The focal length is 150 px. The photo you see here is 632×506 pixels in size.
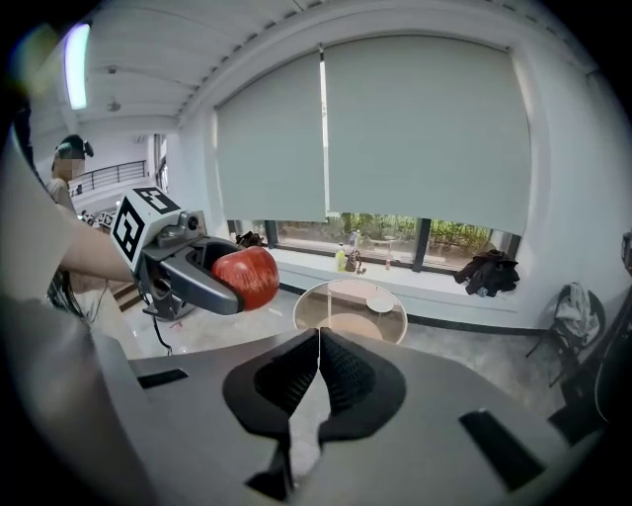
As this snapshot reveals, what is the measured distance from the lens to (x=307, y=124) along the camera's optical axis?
124.2 cm

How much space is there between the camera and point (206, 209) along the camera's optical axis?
7.320 feet

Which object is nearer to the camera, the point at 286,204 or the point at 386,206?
the point at 386,206

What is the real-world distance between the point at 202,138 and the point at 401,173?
9.517 feet

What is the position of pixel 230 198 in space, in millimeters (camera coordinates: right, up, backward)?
(-1408, 909, -2150)

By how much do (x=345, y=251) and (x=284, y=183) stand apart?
1040 millimetres

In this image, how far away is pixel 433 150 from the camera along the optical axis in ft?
2.944

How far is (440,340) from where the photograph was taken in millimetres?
1037

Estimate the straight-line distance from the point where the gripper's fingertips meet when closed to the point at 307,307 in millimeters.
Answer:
895

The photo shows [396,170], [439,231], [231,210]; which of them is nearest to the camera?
[396,170]

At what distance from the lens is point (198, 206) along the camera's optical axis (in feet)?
7.703

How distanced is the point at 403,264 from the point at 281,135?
76.48 inches

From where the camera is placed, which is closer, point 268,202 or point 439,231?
point 439,231

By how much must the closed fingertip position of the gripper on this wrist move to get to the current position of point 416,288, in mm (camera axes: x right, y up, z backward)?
(866, -242, -1038)

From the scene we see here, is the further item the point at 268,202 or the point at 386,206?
the point at 268,202

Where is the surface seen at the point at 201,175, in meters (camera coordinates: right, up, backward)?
(-1.962, 1.339, -1.999)

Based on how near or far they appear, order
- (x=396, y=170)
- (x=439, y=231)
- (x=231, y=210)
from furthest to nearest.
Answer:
(x=231, y=210), (x=439, y=231), (x=396, y=170)

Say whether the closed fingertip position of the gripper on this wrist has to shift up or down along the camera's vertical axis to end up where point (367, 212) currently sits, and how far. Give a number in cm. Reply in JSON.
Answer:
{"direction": "up", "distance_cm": 44.0}

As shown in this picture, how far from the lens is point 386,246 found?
5.153 feet

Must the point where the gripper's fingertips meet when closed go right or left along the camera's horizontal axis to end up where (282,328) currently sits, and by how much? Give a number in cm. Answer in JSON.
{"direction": "left", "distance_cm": 33.2}

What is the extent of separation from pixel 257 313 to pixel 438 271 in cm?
201.1

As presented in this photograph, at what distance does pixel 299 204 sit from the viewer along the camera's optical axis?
1.632 metres

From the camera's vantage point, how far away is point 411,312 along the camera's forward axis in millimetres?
1251

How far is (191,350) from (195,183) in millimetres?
2755

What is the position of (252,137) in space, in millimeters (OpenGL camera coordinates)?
(-848, 1519, -1574)

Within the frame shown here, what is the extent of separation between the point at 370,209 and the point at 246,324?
1.702 m

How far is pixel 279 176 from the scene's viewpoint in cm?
161.3
